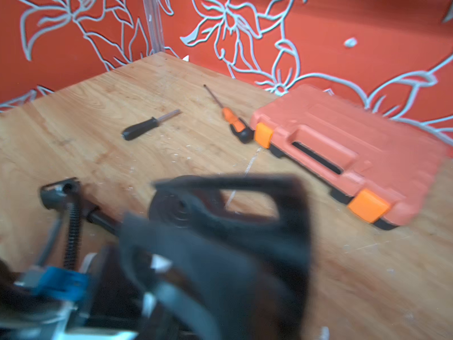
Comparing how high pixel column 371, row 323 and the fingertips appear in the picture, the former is lower.
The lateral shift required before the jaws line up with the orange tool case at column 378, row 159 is 24.7cm to the right.
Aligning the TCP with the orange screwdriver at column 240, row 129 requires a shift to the right.
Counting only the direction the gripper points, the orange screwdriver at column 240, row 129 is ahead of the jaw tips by 30.5cm.
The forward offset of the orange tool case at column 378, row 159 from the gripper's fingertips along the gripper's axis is 19.9cm.
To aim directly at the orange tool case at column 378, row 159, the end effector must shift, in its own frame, down.
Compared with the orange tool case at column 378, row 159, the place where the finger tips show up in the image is lower.
